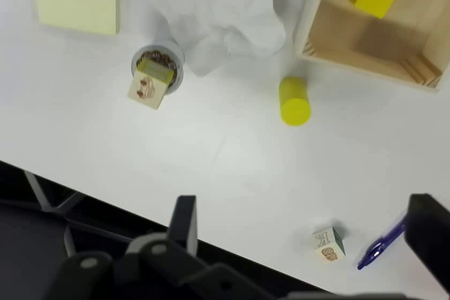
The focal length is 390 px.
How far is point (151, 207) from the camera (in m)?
0.52
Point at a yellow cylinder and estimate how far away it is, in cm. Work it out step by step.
Location: (294, 105)
Endpoints: (280, 102), (308, 100)
Apparent span = √((308 − 280)² + (102 − 100)²) = 28 px
True span ≈ 2.6 cm
Distance = focal length × true span / apparent span = 390 × 2.6 / 28 = 36.2 cm
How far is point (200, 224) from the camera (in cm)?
52.9
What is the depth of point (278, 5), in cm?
38.5
